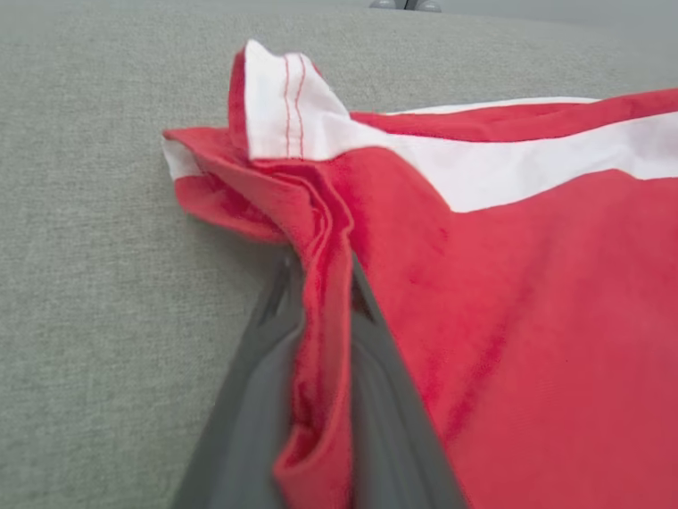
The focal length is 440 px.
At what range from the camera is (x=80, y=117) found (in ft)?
0.622

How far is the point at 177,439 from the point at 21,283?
0.248 feet

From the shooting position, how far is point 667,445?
132 mm

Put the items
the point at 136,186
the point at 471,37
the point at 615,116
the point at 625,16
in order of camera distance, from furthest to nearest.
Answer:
1. the point at 625,16
2. the point at 471,37
3. the point at 615,116
4. the point at 136,186

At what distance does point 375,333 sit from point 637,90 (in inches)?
12.24

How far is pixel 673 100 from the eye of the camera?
0.209 meters

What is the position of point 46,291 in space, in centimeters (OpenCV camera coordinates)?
(-9.7, 1.2, 14.3)

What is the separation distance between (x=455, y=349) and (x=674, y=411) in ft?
0.236

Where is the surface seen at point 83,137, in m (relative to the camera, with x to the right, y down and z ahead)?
(-0.110, -0.050, 0.183)

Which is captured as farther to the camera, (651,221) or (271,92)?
(651,221)

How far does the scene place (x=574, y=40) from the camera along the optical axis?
13.02 inches

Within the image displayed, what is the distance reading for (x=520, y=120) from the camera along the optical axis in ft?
0.681

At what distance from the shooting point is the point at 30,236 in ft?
0.501

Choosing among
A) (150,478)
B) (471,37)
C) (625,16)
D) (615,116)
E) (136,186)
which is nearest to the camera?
(150,478)

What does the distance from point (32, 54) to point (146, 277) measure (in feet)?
0.516

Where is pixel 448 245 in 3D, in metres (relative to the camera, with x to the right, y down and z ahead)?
(0.039, -0.004, 0.160)

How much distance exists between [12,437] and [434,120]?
192mm

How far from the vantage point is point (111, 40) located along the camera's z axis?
231 mm

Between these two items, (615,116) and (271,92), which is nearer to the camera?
(271,92)

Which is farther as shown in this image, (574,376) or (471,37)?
(471,37)

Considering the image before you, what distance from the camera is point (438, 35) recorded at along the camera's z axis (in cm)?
29.9

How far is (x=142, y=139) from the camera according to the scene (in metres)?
0.187

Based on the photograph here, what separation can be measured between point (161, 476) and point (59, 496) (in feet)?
0.085
